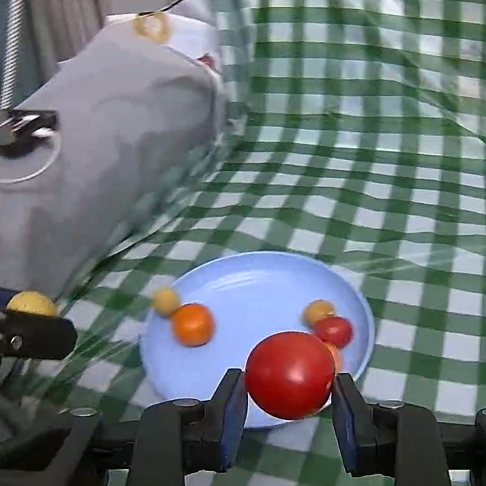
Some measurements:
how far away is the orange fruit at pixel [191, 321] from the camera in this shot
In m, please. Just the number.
0.399
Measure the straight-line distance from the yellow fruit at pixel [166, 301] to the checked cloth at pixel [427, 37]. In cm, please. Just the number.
53.2
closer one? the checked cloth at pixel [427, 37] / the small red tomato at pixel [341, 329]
small red tomato
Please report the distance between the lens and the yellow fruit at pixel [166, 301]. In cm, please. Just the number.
40.7
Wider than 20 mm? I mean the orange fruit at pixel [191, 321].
yes
